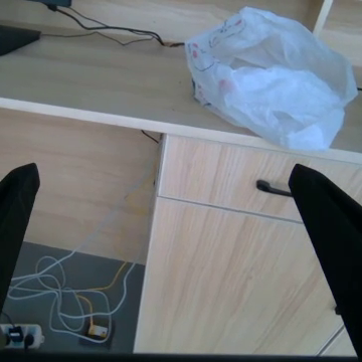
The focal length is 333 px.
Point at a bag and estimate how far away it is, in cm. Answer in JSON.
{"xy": [274, 74], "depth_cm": 44.3}
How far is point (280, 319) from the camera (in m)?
0.74
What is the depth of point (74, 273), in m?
1.36
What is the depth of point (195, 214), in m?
0.61
